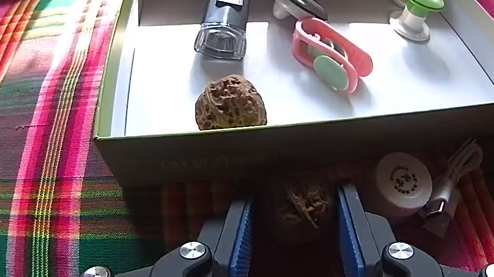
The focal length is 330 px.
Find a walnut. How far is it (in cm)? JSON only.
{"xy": [231, 101], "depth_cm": 12.1}
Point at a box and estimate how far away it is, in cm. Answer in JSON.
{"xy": [468, 82], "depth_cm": 20.3}
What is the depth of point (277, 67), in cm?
17.6
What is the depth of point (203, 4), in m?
0.201
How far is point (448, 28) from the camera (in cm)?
24.3
